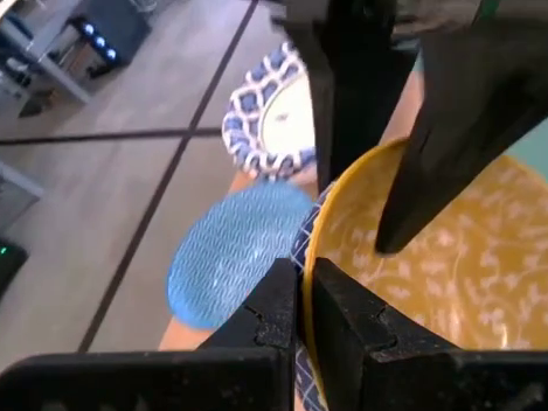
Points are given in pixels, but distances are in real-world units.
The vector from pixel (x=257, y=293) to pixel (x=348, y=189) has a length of 5.9 cm.
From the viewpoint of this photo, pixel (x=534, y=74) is 9.5 cm away.
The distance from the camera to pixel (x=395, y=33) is 14.1 cm.
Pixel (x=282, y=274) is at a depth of 9.2 cm.
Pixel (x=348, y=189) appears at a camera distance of 12.7 cm.
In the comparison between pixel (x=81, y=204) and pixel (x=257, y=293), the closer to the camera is pixel (x=257, y=293).
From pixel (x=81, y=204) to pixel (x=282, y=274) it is 255.1 cm.
